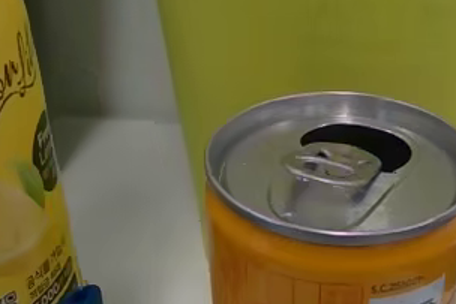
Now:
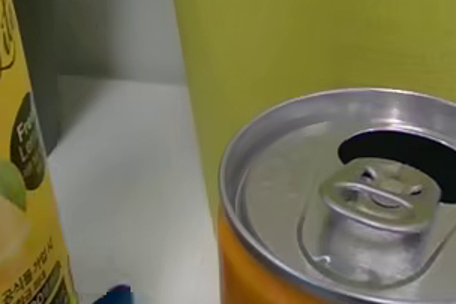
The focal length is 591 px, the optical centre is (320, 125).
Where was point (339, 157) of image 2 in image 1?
[301, 144]
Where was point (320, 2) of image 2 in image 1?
[289, 29]
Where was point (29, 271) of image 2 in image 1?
[47, 262]
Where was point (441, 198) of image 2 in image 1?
[382, 168]
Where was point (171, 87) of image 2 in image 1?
[162, 123]
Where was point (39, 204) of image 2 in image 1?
[54, 206]
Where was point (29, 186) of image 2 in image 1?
[46, 187]
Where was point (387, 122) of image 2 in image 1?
[339, 117]
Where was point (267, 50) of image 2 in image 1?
[246, 73]
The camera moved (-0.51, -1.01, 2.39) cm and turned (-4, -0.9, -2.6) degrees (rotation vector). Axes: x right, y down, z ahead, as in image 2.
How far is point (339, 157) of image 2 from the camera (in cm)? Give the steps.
In image 1: (301, 144)
Lens distortion: small
With the camera's turn undone = (301, 144) rotated by (4, 0.9, 2.6) degrees = (310, 102)
Parallax in y = 102 − 157 = -55 px
Pixels from centre = 102 − 125 = -23 px
Depth = (focal length × move down − pixels from centre × move ahead) / parallax = (591 × (-1.01) − (-23) × 2.39) / (-55) = (-596.91 − (-54.97)) / (-55) = -541.94 / (-55) = 9.9 cm
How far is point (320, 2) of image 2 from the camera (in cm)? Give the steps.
In image 1: (289, 29)
Lens distortion: small
With the camera's turn undone = (289, 29) rotated by (4, 0.9, 2.6) degrees = (303, -15)
Parallax in x = 303 − 320 = -17 px
Pixels from centre = 303 − 320 = -17 px
Depth = (focal length × move right − pixels from centre × move ahead) / parallax = (591 × (-0.51) − (-17) × 2.39) / (-17) = (-301.41 − (-40.63)) / (-17) = -260.78 / (-17) = 15.3 cm
